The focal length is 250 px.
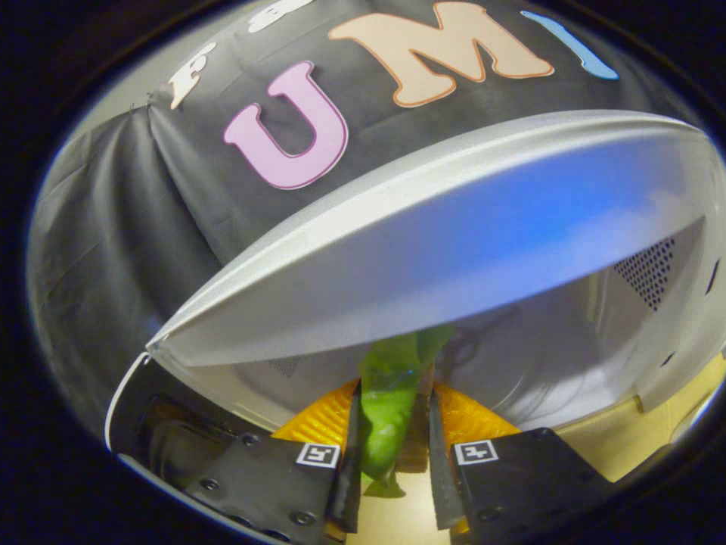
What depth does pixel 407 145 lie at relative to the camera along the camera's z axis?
1.229ft

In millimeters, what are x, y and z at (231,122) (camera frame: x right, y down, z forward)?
(-327, -400, 401)

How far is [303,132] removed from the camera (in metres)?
0.398

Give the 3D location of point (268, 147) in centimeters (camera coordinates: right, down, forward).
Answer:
(-21.2, -30.6, 43.3)

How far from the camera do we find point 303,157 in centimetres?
43.6

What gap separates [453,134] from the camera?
1.108 ft

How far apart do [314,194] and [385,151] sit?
179 mm

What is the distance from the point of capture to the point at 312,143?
1.348 feet

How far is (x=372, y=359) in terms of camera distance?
0.116 metres

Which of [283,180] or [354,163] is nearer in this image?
[354,163]

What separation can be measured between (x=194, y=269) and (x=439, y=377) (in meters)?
0.710

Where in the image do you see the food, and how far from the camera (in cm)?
[389, 393], 10.4 cm

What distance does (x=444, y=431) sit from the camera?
2.90 inches

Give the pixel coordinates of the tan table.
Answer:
(616, 454)

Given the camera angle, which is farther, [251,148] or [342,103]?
[251,148]

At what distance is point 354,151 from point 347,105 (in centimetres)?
10.8

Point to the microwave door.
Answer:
(430,232)

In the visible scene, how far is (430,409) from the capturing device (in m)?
0.093

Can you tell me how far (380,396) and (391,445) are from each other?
30mm

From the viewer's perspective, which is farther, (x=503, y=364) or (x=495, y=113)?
(x=495, y=113)
